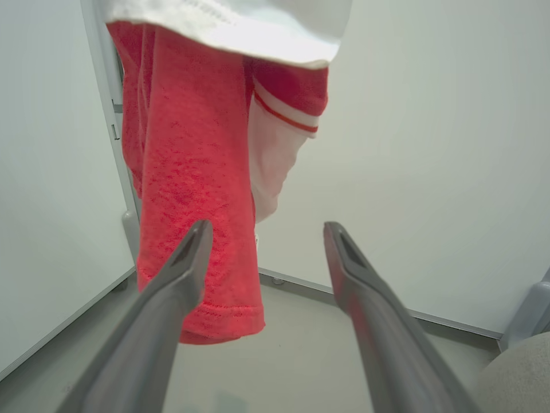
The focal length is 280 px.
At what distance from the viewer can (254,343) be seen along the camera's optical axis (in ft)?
2.172

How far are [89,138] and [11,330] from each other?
0.398 m

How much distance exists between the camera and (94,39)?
0.522 meters

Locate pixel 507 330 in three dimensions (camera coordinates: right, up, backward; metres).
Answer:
(0.503, -0.268, -0.618)

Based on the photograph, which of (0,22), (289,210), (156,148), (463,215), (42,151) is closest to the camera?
(156,148)

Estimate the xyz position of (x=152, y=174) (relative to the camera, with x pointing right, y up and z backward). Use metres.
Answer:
(-0.054, 0.014, -0.119)

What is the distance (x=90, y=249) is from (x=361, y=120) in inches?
25.46

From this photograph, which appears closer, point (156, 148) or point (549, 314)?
point (156, 148)

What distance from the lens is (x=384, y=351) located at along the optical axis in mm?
62

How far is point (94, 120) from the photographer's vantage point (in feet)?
1.840

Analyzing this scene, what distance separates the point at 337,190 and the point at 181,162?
531mm

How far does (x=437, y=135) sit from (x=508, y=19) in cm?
18.9

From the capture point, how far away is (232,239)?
0.130 metres

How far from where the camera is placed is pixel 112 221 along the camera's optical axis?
65.4cm

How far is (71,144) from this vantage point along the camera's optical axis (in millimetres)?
524

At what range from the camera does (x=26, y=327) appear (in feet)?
1.650

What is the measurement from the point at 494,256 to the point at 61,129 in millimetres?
875

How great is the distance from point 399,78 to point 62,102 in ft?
2.016

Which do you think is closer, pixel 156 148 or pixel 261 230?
pixel 156 148

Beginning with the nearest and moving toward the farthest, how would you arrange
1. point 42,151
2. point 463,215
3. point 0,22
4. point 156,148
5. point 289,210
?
point 156,148 → point 0,22 → point 42,151 → point 463,215 → point 289,210

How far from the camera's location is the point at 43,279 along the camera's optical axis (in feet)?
1.710

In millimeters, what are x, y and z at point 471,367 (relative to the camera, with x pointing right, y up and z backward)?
(439, -359, -636)
